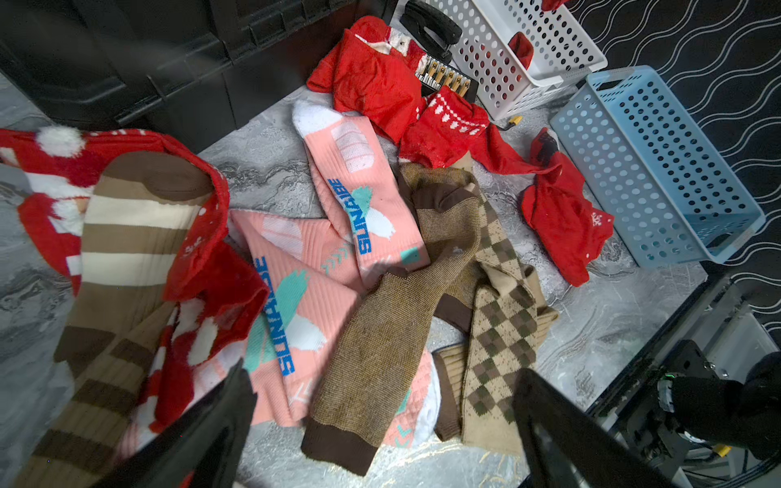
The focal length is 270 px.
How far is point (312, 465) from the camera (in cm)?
22.5
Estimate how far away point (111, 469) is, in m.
0.152
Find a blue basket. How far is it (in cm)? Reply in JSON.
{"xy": [649, 200], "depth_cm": 38.6}
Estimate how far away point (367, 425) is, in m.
0.219
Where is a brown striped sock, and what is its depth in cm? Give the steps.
Location: (153, 190)
Opposite edges: (70, 313), (158, 340)
Size in pixels = √((158 - 70)² + (340 - 313)²) = 92 px
True size ≈ 6.8 cm
Distance from the camera = focal length · true size / size in pixels = 270 · 6.8 / 92 = 20.0 cm
